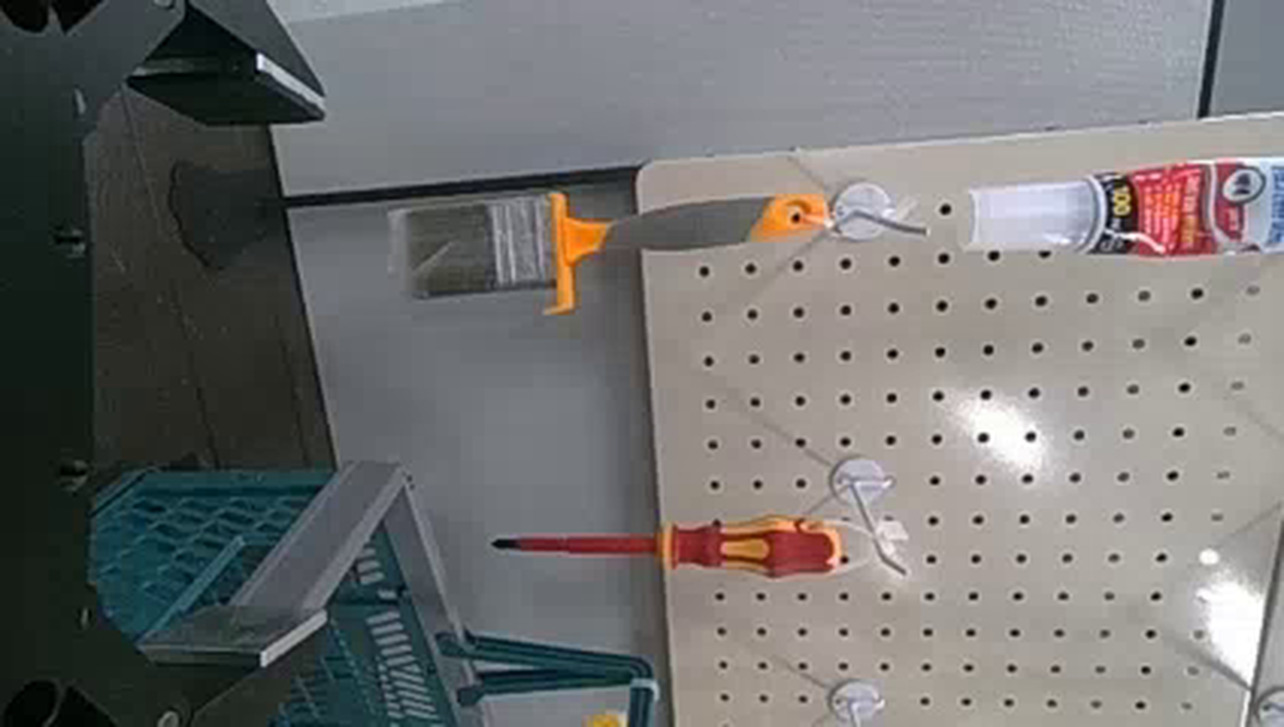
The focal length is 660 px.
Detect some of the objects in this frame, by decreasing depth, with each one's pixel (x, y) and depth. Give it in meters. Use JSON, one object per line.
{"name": "white pegboard hook", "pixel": [861, 483], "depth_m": 0.436}
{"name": "white pegboard", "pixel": [1061, 437], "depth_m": 0.415}
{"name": "white pegboard hook", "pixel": [861, 213], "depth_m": 0.381}
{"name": "red yellow screwdriver", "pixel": [773, 546], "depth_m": 0.359}
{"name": "teal plastic basket", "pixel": [168, 546], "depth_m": 0.304}
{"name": "caulk tube", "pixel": [1194, 207], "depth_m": 0.295}

